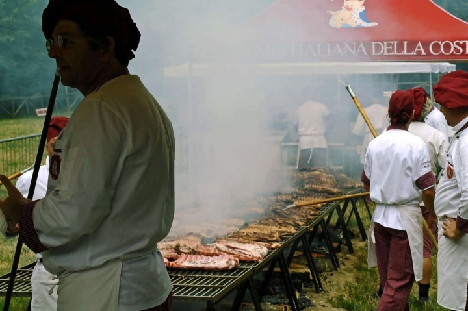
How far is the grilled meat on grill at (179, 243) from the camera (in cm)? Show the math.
Edge pixels: (158, 248), (201, 239)
Physical span ≈ 34.9 cm
Span in pixels = √((201 − 158)² + (248 − 239)²) = 44 px
Focal length ≈ 590 px
Distance = focal length × physical span / span in pixels = 590 × 34.9 / 44 = 468.0 cm
